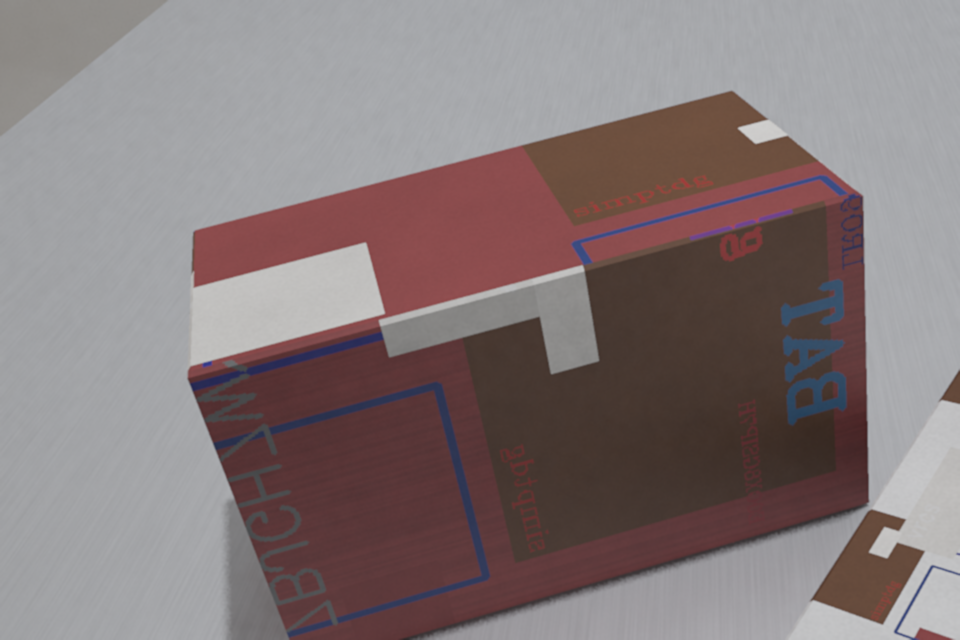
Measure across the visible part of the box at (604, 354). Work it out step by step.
Actual size: about 12.5 cm
Edges: (217, 455), (864, 287)
Apparent size = sqrt((864 - 217)^2 + (455 - 287)^2) = 668 px
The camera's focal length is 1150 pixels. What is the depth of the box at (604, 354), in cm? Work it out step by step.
Distance = focal length * actual size / apparent size = 1150 * 12.5 / 668 = 21.5 cm
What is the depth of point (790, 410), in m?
0.231
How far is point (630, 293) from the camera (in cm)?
21.0
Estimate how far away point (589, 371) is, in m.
0.217
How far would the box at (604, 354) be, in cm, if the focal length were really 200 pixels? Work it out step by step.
Distance = focal length * actual size / apparent size = 200 * 12.5 / 668 = 3.7 cm
